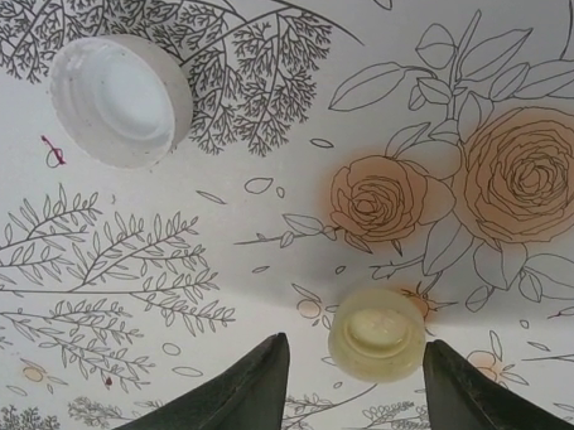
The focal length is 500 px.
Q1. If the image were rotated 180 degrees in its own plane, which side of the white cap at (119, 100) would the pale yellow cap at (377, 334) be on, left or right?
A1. Left.

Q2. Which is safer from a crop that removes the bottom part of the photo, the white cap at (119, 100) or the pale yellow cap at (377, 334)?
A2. The white cap.

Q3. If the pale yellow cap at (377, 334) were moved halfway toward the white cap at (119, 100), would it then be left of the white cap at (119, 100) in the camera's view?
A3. No.

